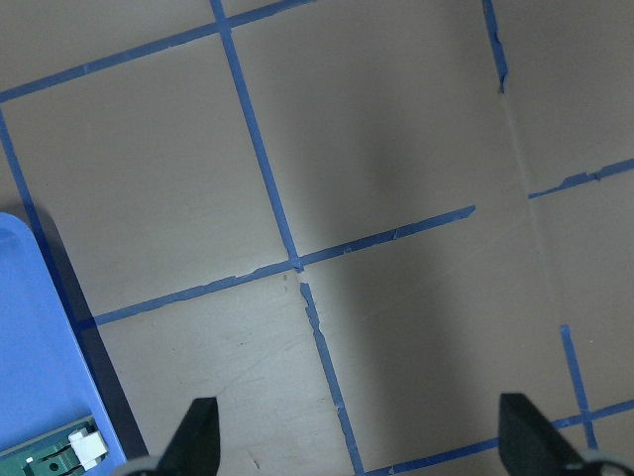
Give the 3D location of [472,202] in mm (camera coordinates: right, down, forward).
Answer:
(143, -34, 448)

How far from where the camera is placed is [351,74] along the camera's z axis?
42.4 cm

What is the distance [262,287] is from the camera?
46.7 centimetres

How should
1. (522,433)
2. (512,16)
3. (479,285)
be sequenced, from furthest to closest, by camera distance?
(479,285) → (512,16) → (522,433)

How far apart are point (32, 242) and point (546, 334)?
52.0cm

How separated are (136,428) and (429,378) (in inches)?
12.56

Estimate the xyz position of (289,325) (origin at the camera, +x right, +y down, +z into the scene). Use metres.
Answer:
(-0.035, 0.089, 0.475)

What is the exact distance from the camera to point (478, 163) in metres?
0.440

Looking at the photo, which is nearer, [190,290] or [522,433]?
[522,433]

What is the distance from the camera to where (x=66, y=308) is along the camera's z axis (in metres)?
0.472

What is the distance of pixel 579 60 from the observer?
0.420 m

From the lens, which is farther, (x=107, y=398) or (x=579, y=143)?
(x=107, y=398)

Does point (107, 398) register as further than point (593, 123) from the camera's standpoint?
Yes

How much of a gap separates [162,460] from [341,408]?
0.406 m

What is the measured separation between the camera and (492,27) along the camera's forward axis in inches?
16.30

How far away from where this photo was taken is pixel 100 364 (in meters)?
0.484

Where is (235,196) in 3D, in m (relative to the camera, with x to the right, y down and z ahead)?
(-0.086, -0.040, 0.448)

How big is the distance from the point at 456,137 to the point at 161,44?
0.283 meters

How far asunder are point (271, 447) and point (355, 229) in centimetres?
25.7

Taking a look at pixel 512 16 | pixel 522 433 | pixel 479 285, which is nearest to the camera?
pixel 522 433

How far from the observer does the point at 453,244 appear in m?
0.457

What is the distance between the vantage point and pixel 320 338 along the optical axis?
478 millimetres

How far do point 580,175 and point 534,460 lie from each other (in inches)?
15.55
